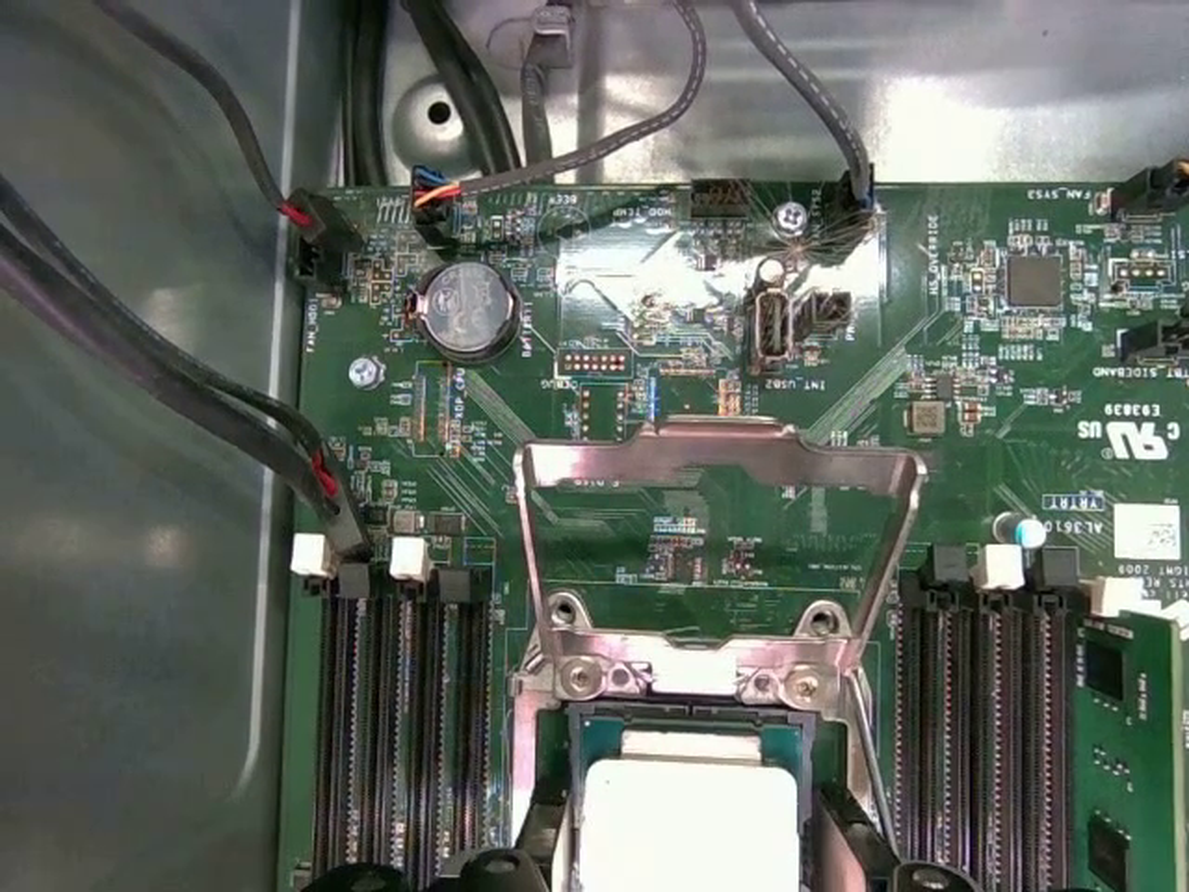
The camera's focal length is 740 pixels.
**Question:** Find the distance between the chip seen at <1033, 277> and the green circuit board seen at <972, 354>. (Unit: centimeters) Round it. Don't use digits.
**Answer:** two centimetres

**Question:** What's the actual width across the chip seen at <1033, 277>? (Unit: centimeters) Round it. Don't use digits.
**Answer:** one centimetre

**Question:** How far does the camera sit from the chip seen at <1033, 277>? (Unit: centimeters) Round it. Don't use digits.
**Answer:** sixteen centimetres

